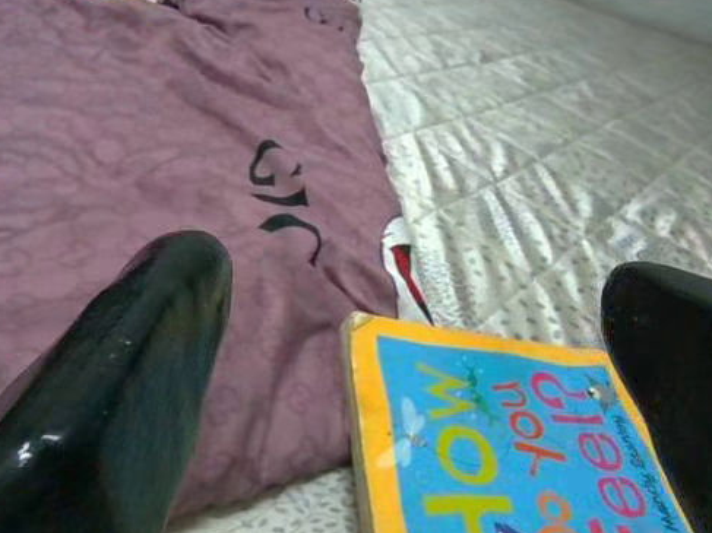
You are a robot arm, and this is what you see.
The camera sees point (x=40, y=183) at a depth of 34.4 centimetres.
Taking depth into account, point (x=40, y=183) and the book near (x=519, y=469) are 30.1 centimetres apart.
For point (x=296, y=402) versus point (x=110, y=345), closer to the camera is point (x=110, y=345).
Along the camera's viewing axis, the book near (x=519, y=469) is 28.5 centimetres out.
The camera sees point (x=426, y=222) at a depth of 45.2 centimetres.
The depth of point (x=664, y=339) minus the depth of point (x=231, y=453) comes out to -15.0 centimetres.
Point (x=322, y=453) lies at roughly 26.3 centimetres from the camera.
